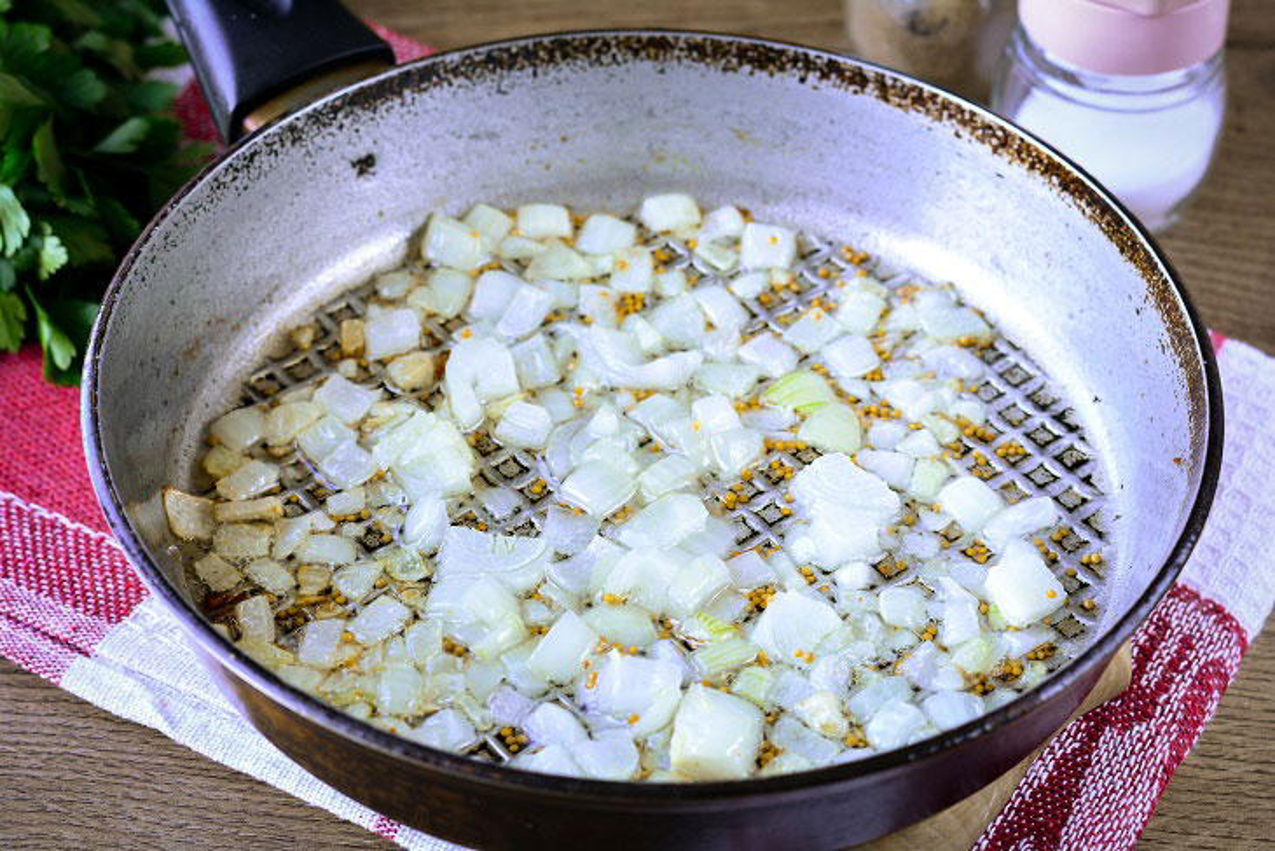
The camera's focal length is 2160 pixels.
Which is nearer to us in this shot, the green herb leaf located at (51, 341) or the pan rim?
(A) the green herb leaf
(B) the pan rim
B
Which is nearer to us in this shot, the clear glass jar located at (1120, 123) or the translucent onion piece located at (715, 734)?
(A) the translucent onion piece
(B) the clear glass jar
A
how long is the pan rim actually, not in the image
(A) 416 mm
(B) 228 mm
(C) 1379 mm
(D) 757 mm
B
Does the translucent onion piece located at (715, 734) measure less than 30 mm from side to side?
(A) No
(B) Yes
B
